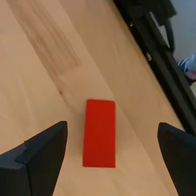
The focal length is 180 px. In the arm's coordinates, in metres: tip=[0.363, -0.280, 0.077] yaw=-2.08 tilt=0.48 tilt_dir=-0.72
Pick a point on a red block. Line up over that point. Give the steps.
Red block: pixel (100, 133)
Where the gripper would land: (98, 127)
Error right in the image ≈ 0.001 m
Error up in the image ≈ -0.006 m
Image right, in the arm's axes = (cos(yaw), sin(yaw)) = (cos(-2.08), sin(-2.08)) = (-0.487, -0.873)
Image up, in the arm's axes = (-sin(yaw), cos(yaw)) = (0.873, -0.487)
Move = error right × image right + error up × image up = 0.001 × (-0.487, -0.873) + (-0.006) × (0.873, -0.487) = (-0.006, 0.002) m
Target = tip + move = (0.363, -0.280) + (-0.006, 0.002) = (0.357, -0.278) m
Length of the move = √((-0.006)² + 0.002²) = 0.006 m
Lined up before the move (within 0.02 m)? 0.006 < 0.02, so yes
